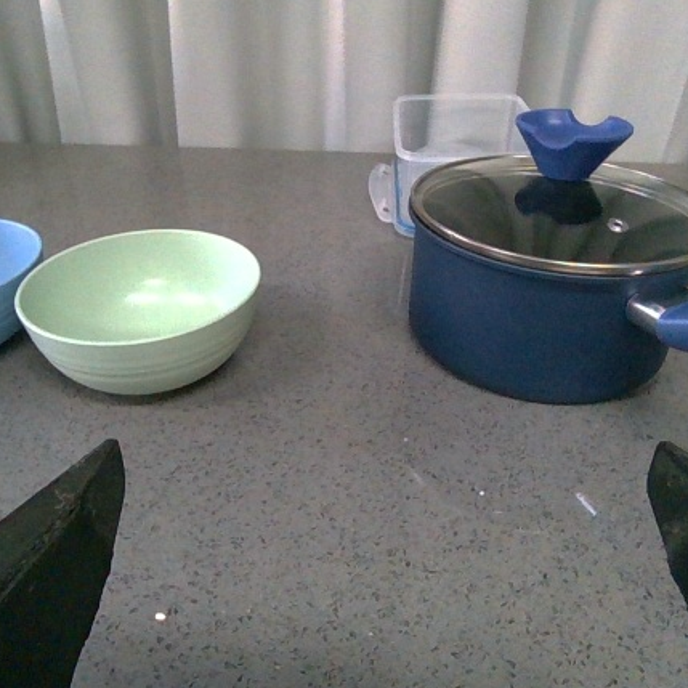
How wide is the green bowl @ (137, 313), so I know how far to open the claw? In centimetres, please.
Around 12.8 cm
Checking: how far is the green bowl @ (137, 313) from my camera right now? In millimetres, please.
Around 422 mm
